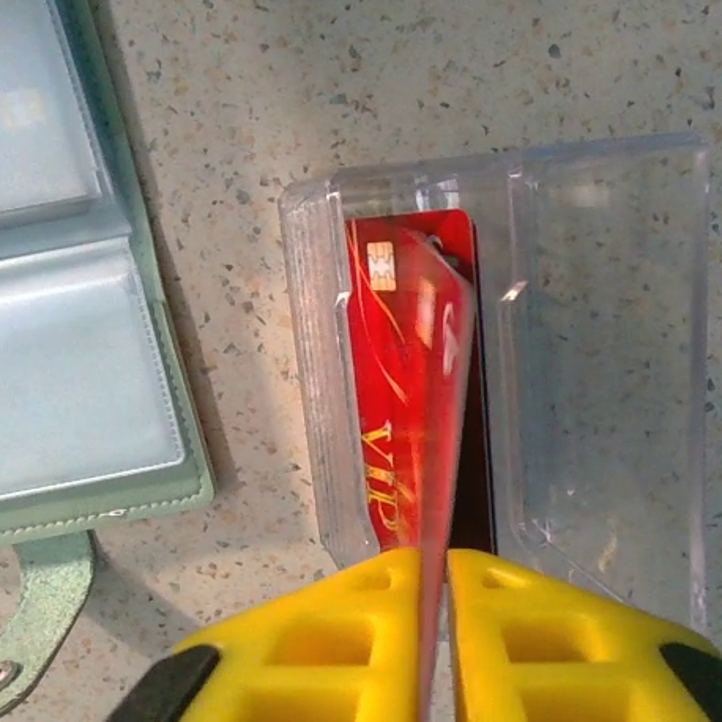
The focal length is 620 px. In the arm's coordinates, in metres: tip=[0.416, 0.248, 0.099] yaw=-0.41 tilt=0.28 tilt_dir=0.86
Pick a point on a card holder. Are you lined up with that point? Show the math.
Card holder: pixel (48, 281)
Going straight down, the gripper lands at: (418, 475)
Gap right in the picture ~ -0.092 m
Gap up in the picture ~ 0.041 m
Picture right, in the arm's axes = (cos(yaw), sin(yaw)) = (cos(-0.41), sin(-0.41)) = (0.917, -0.399)
Picture up, in the arm's axes = (-sin(yaw), cos(yaw)) = (0.399, 0.917)
Move = gap right * picture right + gap up * picture up = -0.092 * (0.917, -0.399) + 0.041 * (0.399, 0.917) = (-0.068, 0.074) m
Goal = tip + move = (0.416, 0.248) + (-0.068, 0.074) = (0.348, 0.322) m
Length of the move = sqrt((-0.068)**2 + 0.074**2) = 0.100 m
Lined up (within 0.02 m)? 0.100 >= 0.02, so no
